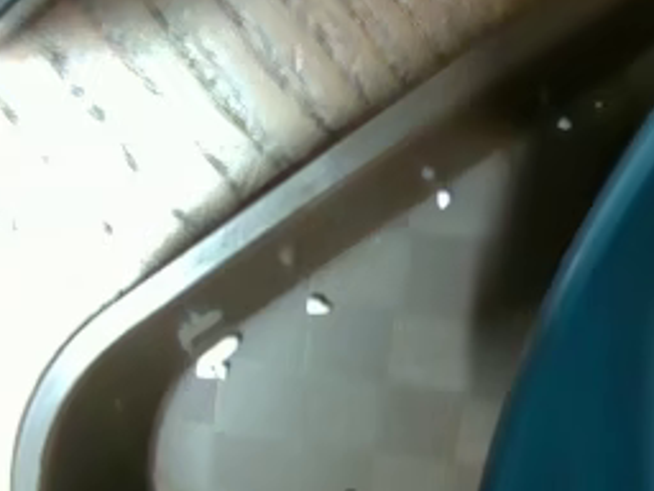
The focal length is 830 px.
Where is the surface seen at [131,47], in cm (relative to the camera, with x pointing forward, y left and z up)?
(11.3, 2.4, 2.5)

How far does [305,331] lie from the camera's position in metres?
0.124

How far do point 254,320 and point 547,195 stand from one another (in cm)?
4.6

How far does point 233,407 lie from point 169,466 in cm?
1.5

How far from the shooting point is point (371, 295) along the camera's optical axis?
0.121 metres

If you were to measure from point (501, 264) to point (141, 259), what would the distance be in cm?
5.1

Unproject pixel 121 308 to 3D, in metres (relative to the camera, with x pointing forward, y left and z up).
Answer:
(0.127, 0.028, -0.009)

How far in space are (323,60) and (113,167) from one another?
0.032 meters

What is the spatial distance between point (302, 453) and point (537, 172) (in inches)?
2.27

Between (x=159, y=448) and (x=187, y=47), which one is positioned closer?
(x=187, y=47)

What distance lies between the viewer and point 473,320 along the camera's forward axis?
0.120 metres

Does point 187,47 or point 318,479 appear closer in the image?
point 187,47

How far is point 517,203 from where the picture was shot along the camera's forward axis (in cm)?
11.2

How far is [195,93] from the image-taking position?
0.114 meters

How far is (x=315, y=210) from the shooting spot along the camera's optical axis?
11.7 centimetres

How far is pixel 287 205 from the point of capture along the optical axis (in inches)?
4.63

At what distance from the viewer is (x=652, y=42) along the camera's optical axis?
0.335 feet

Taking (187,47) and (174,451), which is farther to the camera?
(174,451)

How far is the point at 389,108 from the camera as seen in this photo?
0.111 m

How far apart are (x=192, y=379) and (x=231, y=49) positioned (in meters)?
0.049

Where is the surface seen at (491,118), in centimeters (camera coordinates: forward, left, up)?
(10.9, -2.2, 1.7)
